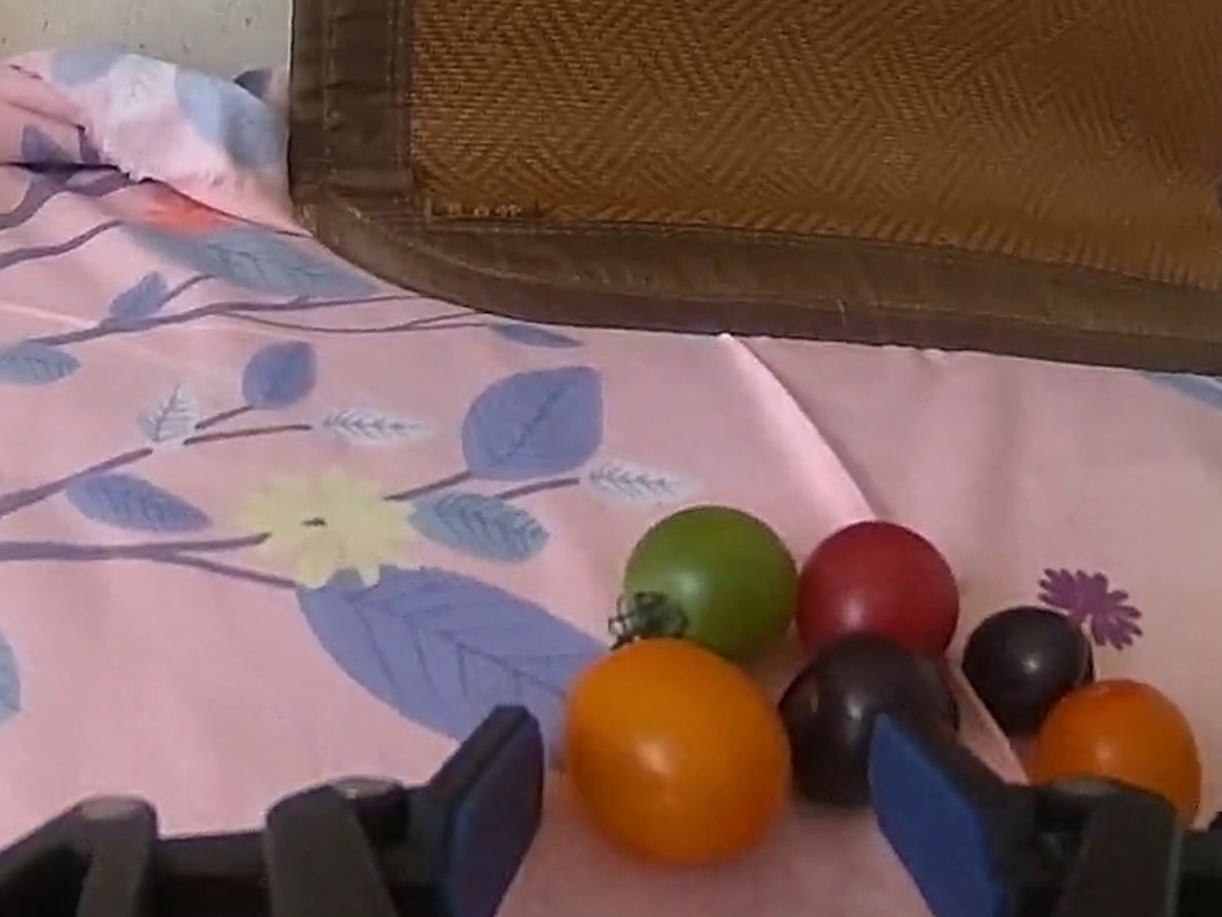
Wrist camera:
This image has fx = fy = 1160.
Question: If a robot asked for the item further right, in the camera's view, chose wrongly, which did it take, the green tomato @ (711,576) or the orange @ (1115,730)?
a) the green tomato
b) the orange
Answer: a) the green tomato

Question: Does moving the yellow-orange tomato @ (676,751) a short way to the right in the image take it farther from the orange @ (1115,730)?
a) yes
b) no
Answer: b) no

